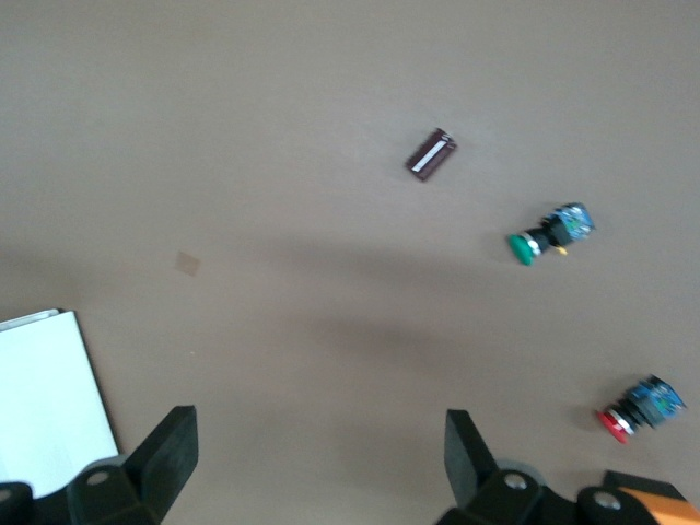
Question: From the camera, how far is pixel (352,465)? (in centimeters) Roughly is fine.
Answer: About 54 cm

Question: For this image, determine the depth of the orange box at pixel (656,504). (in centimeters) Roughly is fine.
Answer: About 45 cm

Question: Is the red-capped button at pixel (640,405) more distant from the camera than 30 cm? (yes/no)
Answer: Yes

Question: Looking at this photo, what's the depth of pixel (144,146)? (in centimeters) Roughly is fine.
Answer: About 51 cm

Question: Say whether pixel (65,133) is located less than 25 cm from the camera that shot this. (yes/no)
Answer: No

